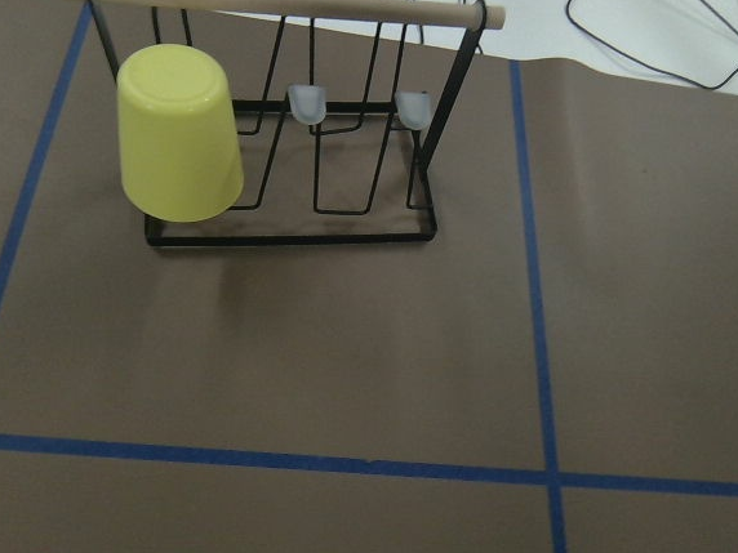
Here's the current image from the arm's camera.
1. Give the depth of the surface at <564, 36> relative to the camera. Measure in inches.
30.6 in
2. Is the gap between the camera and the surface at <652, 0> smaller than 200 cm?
yes
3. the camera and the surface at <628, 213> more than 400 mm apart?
yes
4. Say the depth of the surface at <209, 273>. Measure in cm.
45.1 cm
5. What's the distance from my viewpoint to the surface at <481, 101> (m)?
0.564 m
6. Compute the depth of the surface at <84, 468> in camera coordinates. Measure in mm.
384 mm
